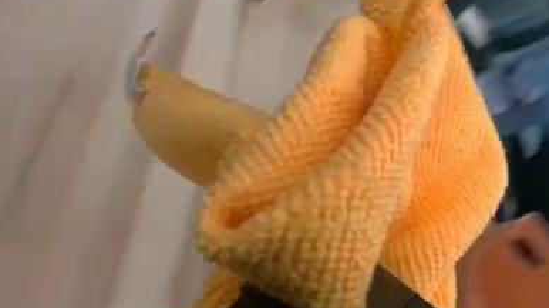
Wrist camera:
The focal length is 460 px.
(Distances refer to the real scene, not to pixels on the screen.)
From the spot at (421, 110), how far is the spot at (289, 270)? Estimated: 1.7 in.
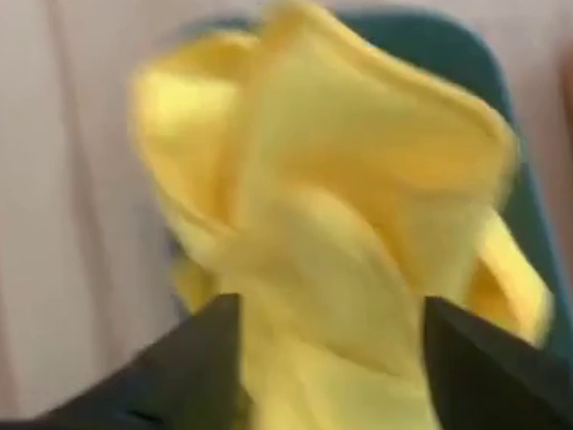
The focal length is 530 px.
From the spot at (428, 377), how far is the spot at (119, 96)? Estimated: 8.8 in.
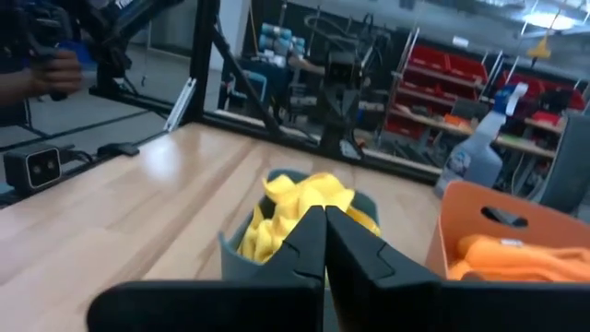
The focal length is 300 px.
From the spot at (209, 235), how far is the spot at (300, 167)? Estimated: 12.2 in.
